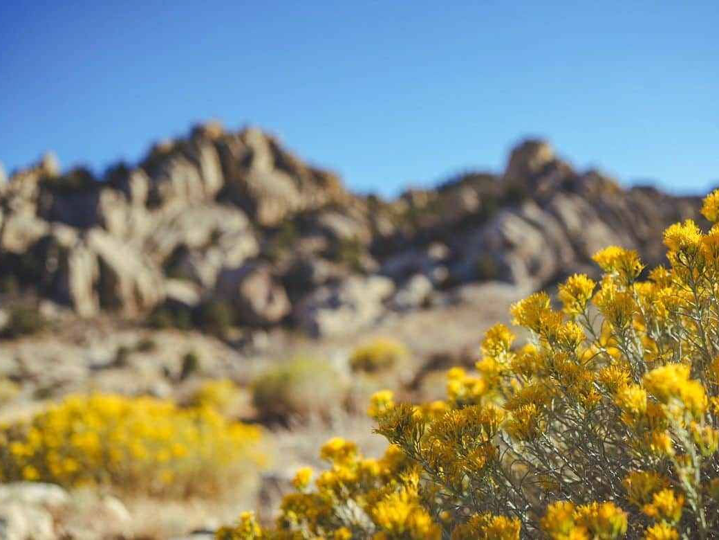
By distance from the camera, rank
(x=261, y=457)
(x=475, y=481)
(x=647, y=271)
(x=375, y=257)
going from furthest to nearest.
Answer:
1. (x=375, y=257)
2. (x=261, y=457)
3. (x=647, y=271)
4. (x=475, y=481)

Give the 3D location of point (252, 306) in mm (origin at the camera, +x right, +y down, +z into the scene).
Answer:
(-7585, 2578, 31447)

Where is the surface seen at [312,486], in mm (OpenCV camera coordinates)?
(-405, 1880, 3843)

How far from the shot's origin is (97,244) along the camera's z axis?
3195 centimetres

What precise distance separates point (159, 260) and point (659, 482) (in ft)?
139

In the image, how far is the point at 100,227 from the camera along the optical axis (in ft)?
130

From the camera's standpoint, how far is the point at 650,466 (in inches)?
47.9

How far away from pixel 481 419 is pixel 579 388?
35 cm

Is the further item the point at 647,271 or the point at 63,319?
the point at 63,319

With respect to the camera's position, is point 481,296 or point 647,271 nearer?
point 647,271

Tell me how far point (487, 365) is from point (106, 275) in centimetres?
3451

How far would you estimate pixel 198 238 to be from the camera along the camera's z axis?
42.0m

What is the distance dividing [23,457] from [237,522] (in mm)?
4069

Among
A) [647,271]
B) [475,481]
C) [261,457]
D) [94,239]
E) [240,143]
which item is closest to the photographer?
[475,481]

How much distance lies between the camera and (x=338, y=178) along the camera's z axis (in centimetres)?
6110

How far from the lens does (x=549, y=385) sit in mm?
1749

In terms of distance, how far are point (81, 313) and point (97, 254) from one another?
440 cm

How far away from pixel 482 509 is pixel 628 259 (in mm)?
1157

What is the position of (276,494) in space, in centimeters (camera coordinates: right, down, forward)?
(-82, 224, 440)

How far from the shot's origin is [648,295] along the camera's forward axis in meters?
1.88

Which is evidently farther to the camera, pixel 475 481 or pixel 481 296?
pixel 481 296

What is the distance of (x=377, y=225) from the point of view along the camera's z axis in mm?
48137

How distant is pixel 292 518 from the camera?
2.24 metres
